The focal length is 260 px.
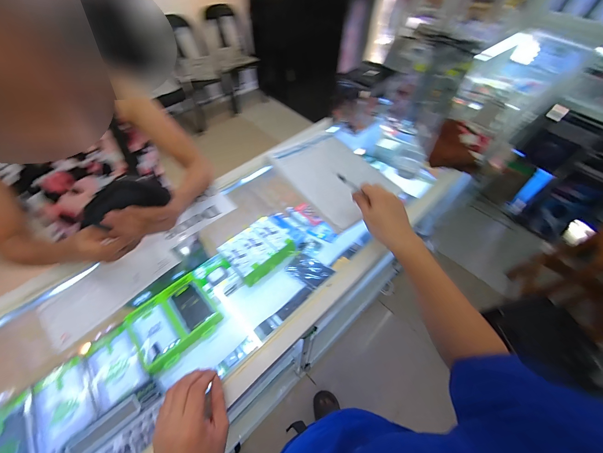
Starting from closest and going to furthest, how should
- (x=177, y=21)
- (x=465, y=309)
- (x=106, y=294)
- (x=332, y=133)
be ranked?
1. (x=465, y=309)
2. (x=106, y=294)
3. (x=332, y=133)
4. (x=177, y=21)

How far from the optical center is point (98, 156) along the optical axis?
1.794 ft

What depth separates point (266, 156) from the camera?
2.113 ft

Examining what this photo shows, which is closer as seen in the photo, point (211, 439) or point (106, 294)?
point (211, 439)

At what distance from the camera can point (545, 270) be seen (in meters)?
1.489

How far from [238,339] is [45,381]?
1.451ft

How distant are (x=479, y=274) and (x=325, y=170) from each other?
1.774 metres

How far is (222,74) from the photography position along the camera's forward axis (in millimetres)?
2458

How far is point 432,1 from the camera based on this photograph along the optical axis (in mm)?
515

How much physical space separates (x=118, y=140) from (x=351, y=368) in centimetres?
128.9

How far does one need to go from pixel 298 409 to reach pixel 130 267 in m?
1.192

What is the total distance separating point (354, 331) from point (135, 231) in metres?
1.123

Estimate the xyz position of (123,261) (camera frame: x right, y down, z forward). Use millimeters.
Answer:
(-344, 67, 491)

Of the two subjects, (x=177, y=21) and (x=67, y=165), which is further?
(x=177, y=21)

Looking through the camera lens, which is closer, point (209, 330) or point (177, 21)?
point (209, 330)

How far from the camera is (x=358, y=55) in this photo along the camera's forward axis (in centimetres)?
227.3

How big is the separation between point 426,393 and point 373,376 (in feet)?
0.771

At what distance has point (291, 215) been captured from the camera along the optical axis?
903 millimetres

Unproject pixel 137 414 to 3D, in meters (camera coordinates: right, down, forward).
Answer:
(-0.337, 0.386, 0.526)

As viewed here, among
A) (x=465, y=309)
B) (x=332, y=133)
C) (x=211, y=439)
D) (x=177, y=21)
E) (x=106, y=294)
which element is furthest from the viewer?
(x=177, y=21)

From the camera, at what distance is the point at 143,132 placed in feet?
1.972

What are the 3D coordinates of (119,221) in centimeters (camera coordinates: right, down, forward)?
(-26.6, -0.7, 37.2)

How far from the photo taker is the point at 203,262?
77.9 centimetres
